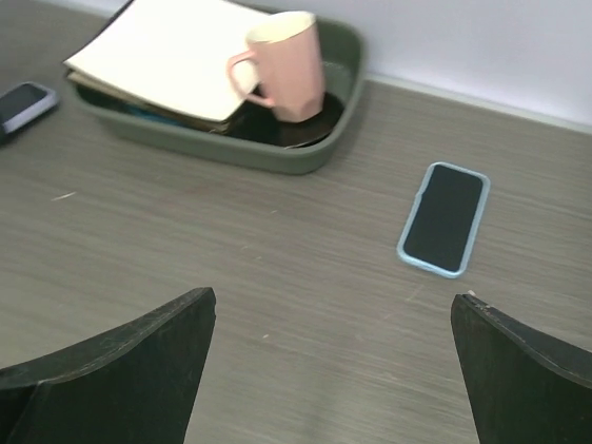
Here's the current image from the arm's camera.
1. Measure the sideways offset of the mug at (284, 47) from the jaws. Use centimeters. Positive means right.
-5.8
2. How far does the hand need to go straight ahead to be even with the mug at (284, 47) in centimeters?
38.2
